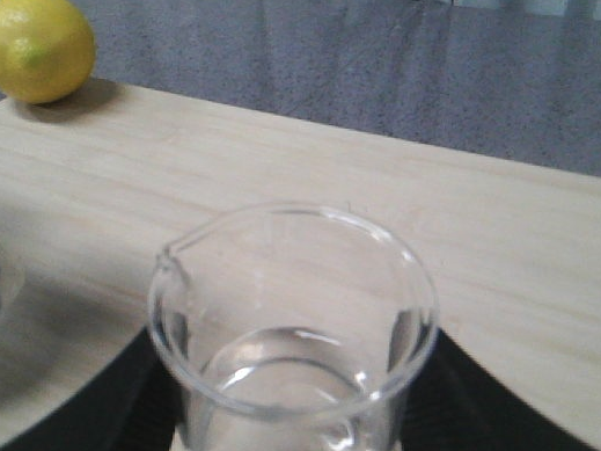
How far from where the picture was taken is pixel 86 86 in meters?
0.37

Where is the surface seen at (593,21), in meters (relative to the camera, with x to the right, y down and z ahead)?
(0.271, -0.188, 0.523)

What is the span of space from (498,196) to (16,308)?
20.4 cm

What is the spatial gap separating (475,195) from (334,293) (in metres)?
0.16

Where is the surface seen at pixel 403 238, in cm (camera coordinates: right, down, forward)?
(4.3, 0.5, 23.7)

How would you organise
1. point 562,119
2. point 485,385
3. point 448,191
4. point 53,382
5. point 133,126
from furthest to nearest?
point 562,119, point 133,126, point 448,191, point 53,382, point 485,385

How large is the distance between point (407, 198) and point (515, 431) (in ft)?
0.62

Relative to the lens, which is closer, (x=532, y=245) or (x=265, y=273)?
(x=265, y=273)

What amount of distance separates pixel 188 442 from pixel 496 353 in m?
0.12

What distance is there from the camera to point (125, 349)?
98mm

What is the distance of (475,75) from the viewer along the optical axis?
1.392 feet

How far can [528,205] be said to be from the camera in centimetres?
25.2

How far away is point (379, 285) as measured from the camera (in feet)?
0.36

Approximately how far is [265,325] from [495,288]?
0.12 meters

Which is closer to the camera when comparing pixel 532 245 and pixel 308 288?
pixel 308 288

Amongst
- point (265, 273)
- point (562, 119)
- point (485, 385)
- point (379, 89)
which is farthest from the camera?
point (379, 89)

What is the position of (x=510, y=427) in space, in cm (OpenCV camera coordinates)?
(2.8, 2.7, 7.7)

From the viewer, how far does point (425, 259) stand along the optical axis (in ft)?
0.74

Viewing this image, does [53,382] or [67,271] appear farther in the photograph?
[67,271]

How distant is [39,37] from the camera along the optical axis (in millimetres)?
305

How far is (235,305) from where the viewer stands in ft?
0.39

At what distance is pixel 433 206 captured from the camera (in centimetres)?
25.3

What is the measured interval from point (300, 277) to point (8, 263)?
105 millimetres
